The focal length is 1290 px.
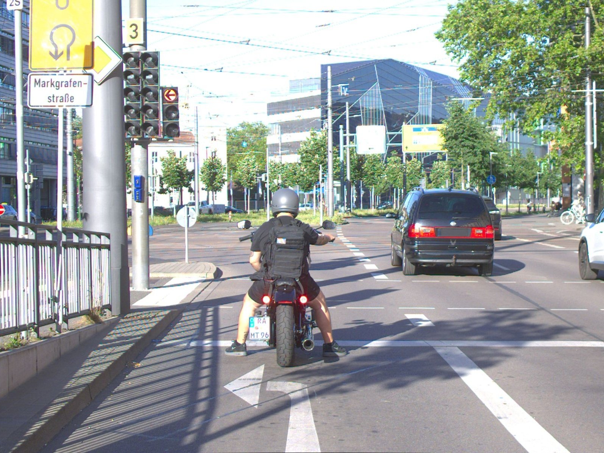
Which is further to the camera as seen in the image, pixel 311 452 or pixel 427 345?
pixel 427 345

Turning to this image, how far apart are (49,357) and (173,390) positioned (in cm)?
102

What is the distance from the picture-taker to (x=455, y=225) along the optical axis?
2446 centimetres

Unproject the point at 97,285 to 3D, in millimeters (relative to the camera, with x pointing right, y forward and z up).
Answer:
(-2131, 13538, -619)

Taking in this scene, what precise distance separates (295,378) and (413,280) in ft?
41.1

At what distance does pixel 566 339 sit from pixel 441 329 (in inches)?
61.5

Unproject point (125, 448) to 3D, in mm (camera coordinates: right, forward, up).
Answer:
(-1070, 7865, -1337)

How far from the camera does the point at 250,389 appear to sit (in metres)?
10.2

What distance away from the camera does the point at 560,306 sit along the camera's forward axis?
18299 millimetres

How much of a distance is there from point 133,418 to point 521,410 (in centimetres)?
277

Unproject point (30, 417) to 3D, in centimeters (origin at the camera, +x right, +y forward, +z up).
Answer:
(-171, 817, -120)

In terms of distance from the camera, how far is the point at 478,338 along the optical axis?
14071 millimetres

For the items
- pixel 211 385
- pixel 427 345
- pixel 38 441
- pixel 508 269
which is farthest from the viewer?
pixel 508 269

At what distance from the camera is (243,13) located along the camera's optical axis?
32.1 meters

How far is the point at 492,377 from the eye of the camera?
431 inches

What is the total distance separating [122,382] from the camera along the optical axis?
10.6m

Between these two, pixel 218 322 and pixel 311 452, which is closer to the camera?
pixel 311 452

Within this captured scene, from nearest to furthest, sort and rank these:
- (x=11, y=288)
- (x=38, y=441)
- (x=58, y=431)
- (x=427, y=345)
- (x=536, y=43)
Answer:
(x=38, y=441)
(x=58, y=431)
(x=11, y=288)
(x=427, y=345)
(x=536, y=43)

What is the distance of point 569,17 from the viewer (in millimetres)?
67203

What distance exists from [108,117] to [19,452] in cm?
524

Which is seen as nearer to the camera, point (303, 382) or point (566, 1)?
point (303, 382)

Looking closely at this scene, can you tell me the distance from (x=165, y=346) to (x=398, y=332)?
2.90m

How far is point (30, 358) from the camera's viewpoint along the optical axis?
31.2ft
